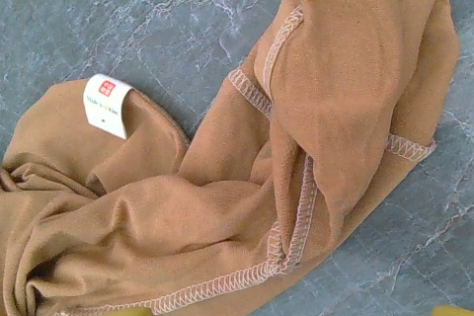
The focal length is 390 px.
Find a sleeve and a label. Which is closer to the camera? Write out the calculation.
Sleeve: at (365, 94), depth ≈ 13.7 cm
Label: at (108, 104), depth ≈ 20.3 cm
Comparison: 13.7 < 20.3
Closer: sleeve
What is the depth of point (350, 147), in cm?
13.6
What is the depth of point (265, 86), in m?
0.154
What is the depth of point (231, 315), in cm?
18.8
